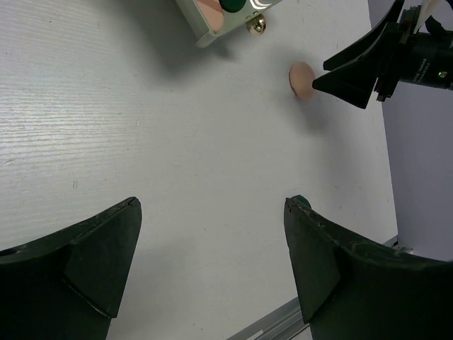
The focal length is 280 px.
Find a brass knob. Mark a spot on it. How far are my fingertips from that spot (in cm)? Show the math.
Where the fingertips would meet: pixel (211, 204), depth: about 14.9 cm
Brass knob: pixel (257, 25), depth: about 30.7 cm
Ahead = object depth - fingertip depth = 30.7 - 14.9 = 15.8 cm
Right of the fingertips: about 4.5 cm
Down from the fingertips: about -18.1 cm
Straight-line distance = sqrt(ahead^2 + right^2 + down^2) = sqrt(15.8^2 + 4.5^2 + (-18.1)^2) = 24.4 cm
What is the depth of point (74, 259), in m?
0.08
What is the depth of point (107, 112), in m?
0.26
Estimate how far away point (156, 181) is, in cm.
28.5
